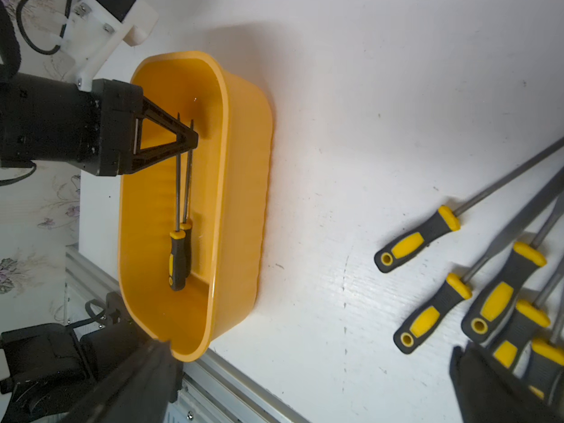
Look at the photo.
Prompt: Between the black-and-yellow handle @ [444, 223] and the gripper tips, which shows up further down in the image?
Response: The gripper tips

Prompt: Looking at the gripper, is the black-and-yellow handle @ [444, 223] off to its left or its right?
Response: right

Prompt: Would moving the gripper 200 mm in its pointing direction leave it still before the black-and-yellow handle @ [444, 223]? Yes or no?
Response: No

